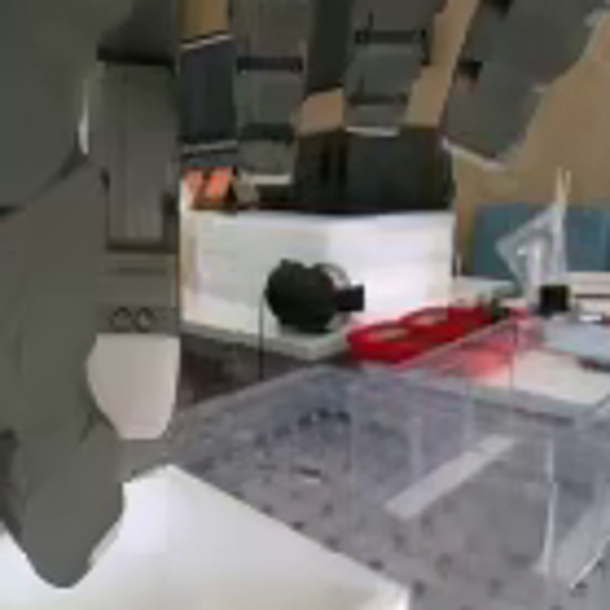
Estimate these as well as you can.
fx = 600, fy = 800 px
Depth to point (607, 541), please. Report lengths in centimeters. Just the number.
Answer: 31.0
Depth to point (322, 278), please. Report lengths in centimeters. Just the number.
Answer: 104.6
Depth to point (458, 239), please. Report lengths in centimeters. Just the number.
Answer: 317.5
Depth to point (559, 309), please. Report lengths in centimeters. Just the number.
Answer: 111.2
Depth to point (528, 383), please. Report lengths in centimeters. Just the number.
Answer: 42.2
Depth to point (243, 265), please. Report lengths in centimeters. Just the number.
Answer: 143.2
